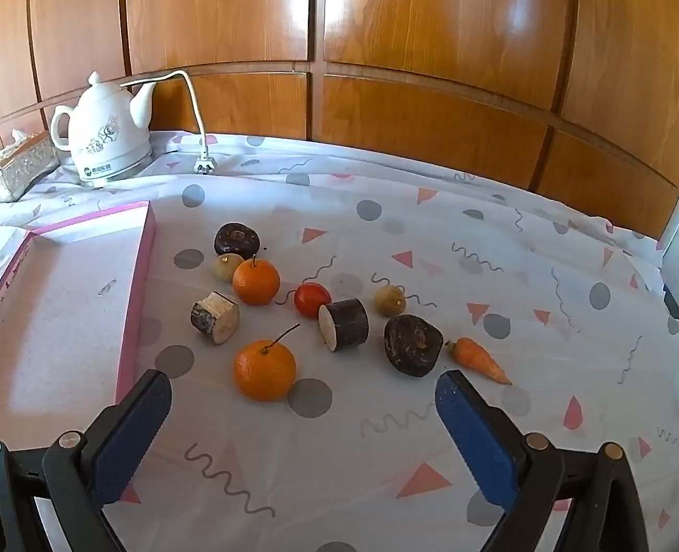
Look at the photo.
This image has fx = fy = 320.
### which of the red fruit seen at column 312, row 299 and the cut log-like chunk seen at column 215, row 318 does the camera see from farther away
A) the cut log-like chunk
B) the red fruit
B

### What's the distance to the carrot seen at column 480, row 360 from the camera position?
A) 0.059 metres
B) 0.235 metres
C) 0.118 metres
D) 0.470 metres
B

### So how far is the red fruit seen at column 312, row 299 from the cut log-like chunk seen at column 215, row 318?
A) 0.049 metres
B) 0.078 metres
B

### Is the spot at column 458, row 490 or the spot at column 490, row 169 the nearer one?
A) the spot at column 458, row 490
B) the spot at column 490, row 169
A

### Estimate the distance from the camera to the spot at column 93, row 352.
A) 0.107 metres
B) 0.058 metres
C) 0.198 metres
C

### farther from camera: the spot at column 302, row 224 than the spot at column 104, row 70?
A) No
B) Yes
A

